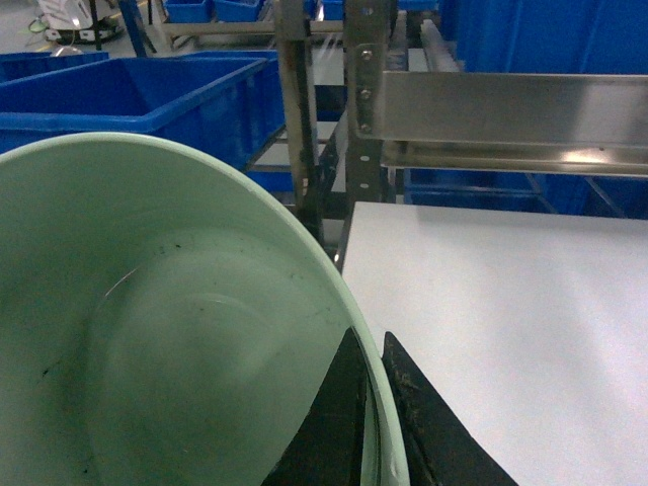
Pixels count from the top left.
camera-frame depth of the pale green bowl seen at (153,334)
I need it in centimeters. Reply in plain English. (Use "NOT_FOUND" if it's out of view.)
Estimated at 12.0 cm.
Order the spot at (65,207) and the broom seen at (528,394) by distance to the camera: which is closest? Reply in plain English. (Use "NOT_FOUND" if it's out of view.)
NOT_FOUND
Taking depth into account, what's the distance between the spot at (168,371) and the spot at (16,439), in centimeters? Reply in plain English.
Just about 4.1 cm.
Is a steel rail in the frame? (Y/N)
Y
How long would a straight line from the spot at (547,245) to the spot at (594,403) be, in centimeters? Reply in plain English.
About 20.0 cm, straight-line.
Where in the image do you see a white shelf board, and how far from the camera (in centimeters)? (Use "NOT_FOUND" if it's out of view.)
(506,303), 42.0 cm
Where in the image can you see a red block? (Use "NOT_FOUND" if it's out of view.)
NOT_FOUND
